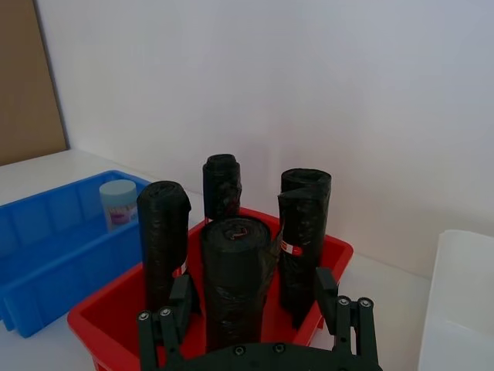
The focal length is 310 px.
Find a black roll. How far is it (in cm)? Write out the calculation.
Position in the image: (221, 185)
Opposite edges: (203, 187), (241, 187)
Size in pixels = 241 - 203 = 38 px
Real size ≈ 4.1 cm
Distance from the camera = focal length · real size / size in pixels = 310 · 4.1 / 38 = 33.4 cm
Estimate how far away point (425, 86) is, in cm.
33.6
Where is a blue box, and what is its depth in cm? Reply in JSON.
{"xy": [43, 274], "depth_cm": 29.1}
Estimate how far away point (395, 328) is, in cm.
32.8
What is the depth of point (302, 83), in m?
0.41
